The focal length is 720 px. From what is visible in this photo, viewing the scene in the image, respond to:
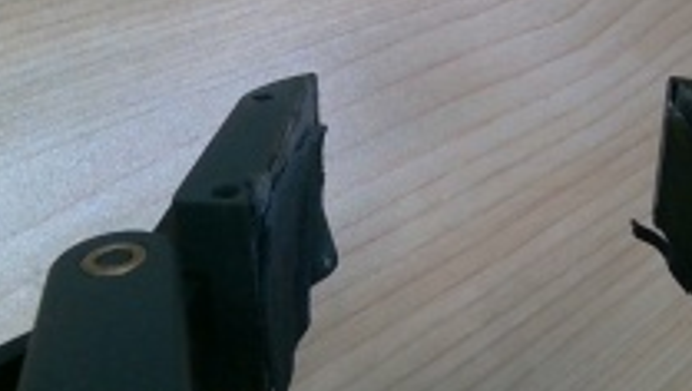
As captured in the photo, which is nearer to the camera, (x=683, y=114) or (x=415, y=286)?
(x=683, y=114)

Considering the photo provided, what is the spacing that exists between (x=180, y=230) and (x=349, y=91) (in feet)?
0.289

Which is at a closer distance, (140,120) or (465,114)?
(140,120)

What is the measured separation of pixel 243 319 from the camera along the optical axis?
7.8cm

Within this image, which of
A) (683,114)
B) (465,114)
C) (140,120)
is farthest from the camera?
(465,114)

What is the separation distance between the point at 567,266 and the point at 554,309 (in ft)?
0.035

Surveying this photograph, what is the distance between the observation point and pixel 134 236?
7.6 centimetres

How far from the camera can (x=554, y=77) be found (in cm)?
17.5

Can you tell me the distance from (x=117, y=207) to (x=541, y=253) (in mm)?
90

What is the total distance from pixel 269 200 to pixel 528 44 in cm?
11.7

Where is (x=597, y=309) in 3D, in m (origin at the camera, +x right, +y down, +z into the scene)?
(0.058, 0.026, 0.162)

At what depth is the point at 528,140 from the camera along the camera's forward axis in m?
0.168

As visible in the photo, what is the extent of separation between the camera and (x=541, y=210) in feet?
0.539

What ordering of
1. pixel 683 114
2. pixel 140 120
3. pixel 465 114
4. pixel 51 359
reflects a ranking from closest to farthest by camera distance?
pixel 51 359
pixel 683 114
pixel 140 120
pixel 465 114

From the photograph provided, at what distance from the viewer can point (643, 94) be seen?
0.598 ft

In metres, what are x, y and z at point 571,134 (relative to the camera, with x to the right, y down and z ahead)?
(0.056, -0.015, 0.172)

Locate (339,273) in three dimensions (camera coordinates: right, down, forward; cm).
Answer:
(-0.1, 1.5, 14.7)

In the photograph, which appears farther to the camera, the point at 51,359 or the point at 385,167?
the point at 385,167

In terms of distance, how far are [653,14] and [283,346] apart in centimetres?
15.7

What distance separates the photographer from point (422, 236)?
6.07 inches

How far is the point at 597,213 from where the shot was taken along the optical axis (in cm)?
16.9

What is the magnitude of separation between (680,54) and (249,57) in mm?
120

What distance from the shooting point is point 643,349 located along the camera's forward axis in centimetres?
16.3
